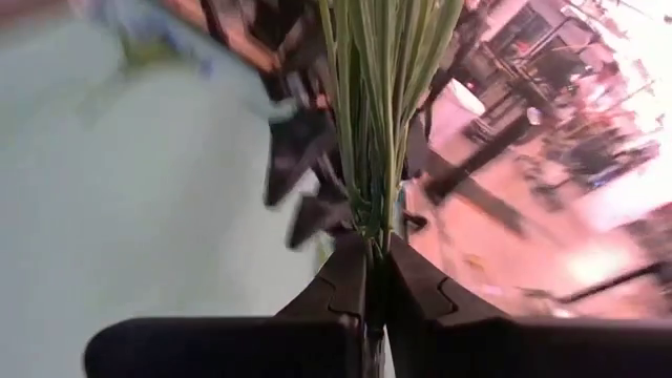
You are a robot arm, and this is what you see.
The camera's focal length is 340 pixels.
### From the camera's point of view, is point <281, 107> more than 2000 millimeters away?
no

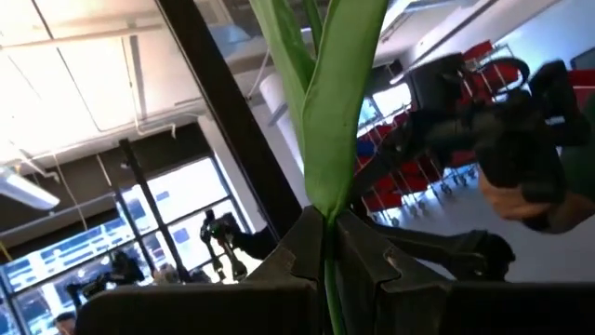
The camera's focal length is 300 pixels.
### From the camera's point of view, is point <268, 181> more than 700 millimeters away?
no

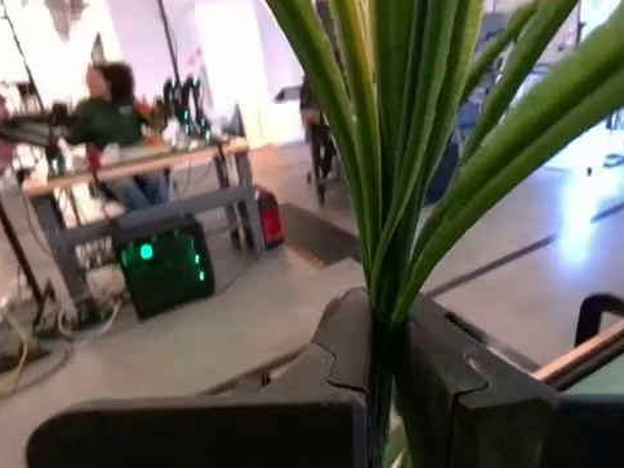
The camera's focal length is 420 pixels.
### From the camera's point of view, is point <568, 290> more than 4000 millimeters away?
no

